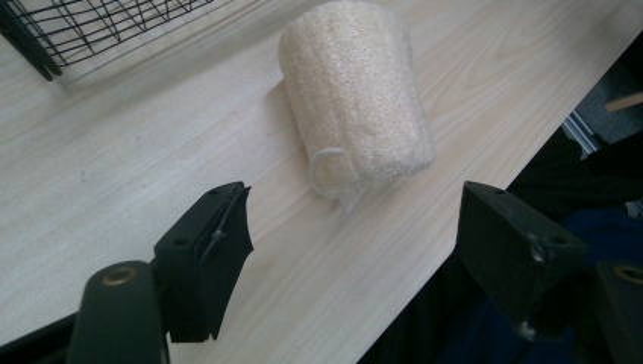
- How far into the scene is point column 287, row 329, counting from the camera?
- Somewhere near 6.6 inches.
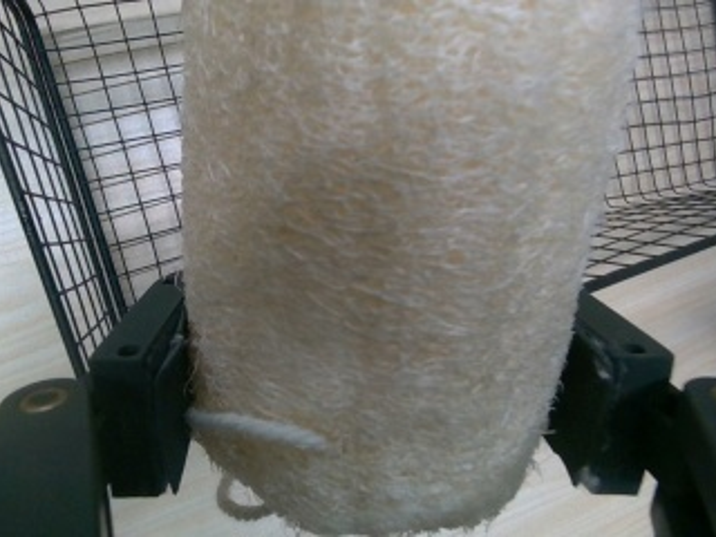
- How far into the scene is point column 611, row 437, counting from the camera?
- Somewhere near 2.9 inches.
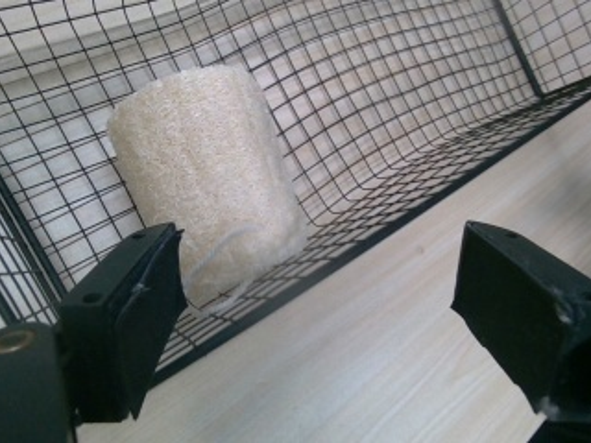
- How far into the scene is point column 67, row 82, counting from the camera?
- Somewhere near 7.1 inches.
